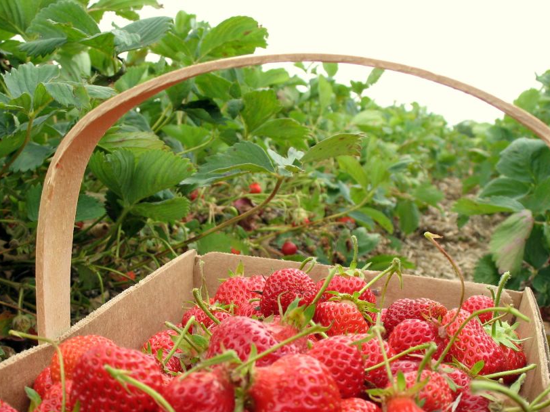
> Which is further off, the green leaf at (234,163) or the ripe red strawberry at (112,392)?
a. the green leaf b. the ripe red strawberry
a
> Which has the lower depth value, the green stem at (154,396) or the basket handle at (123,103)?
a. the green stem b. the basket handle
a
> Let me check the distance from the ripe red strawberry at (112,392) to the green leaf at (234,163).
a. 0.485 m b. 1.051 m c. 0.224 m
c
